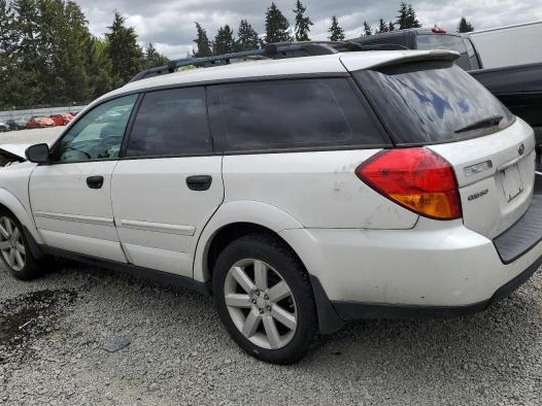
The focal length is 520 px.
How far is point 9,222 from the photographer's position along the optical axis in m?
4.62

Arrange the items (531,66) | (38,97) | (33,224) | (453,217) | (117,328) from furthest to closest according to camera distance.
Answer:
(38,97) > (531,66) > (33,224) > (117,328) > (453,217)

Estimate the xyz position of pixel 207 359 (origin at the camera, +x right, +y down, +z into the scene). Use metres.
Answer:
(-0.38, 0.94, 3.09)

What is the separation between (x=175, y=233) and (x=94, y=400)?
1.03 meters

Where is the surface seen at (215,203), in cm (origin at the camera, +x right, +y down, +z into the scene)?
(-31, 0, 290)

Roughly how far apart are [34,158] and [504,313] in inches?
140

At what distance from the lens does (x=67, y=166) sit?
3.88 meters

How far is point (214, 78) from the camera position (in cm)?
312

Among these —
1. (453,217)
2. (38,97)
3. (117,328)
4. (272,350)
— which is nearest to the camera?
(453,217)

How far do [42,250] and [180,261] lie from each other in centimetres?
182

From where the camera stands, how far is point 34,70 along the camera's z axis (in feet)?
227

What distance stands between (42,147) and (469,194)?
316 cm

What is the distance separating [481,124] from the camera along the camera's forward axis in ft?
9.12

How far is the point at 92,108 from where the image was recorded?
3854 millimetres

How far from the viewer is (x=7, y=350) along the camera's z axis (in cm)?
337

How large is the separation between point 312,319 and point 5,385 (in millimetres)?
1830

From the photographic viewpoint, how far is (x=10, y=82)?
6553cm

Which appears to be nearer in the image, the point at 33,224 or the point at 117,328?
the point at 117,328

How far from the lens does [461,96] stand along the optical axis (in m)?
2.89

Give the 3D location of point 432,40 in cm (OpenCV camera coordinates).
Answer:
(224, -226, 723)

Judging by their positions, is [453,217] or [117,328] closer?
[453,217]

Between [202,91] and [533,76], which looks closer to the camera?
[202,91]

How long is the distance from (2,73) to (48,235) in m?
72.3
